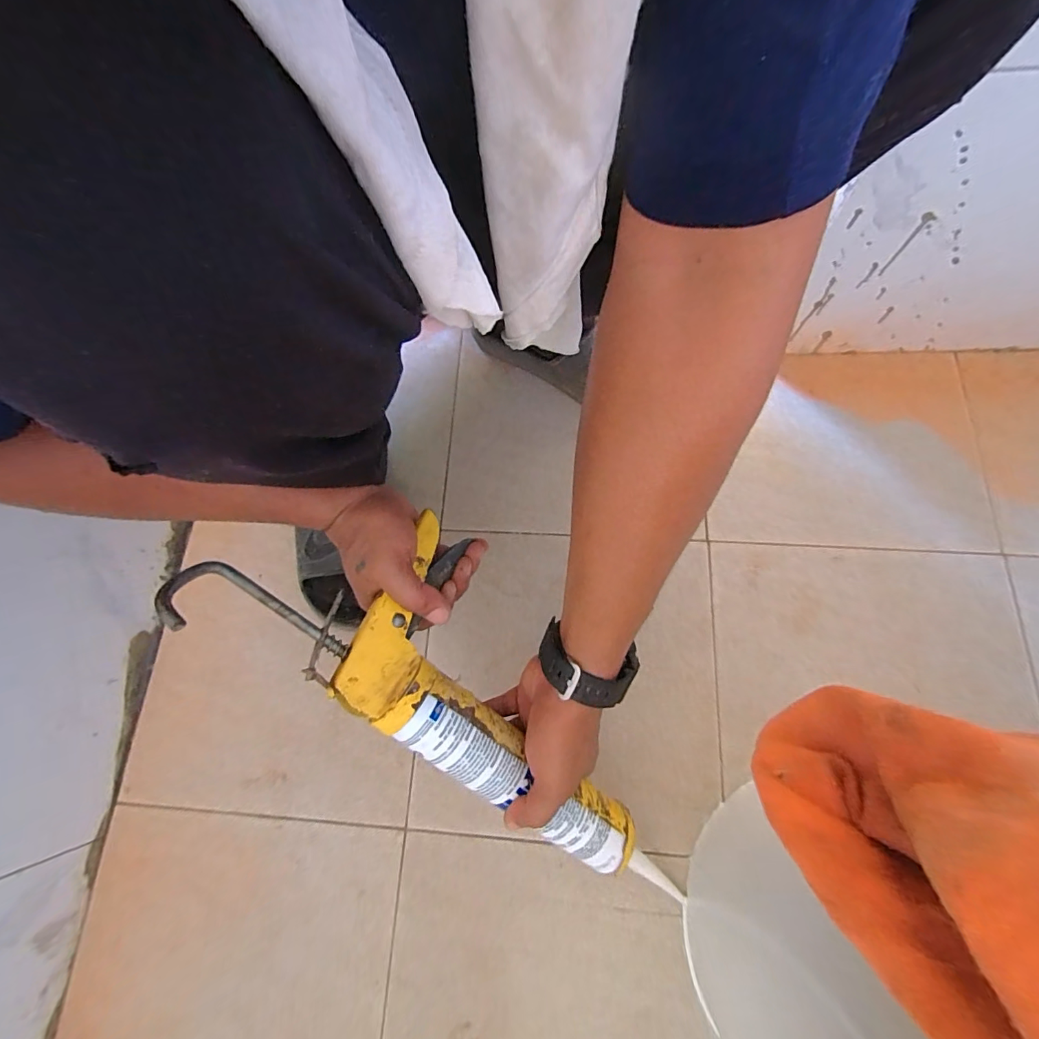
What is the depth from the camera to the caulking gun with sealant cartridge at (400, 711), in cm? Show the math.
Edge pixels: (155, 599), (687, 903)
True span across the view ~ 44.8 cm
Apparent span = sqrt((687 - 155)**2 + (903 - 599)**2) = 613 px
Focal length ~ 460 px
Distance from the camera = focal length * true span / apparent span = 460 * 44.8 / 613 = 33.6 cm
